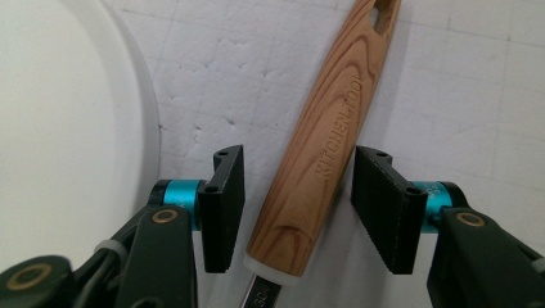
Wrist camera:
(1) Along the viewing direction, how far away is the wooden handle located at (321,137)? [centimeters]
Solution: It's about 9.3 centimeters away.
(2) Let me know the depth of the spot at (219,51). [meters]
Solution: It's about 0.122 meters away.
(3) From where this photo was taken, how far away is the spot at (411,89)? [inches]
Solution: The spot at (411,89) sits about 4.5 inches away.
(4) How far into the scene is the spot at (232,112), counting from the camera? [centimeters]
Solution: About 11.7 centimeters.
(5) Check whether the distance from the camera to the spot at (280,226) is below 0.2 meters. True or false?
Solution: True.
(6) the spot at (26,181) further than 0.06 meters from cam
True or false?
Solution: True.
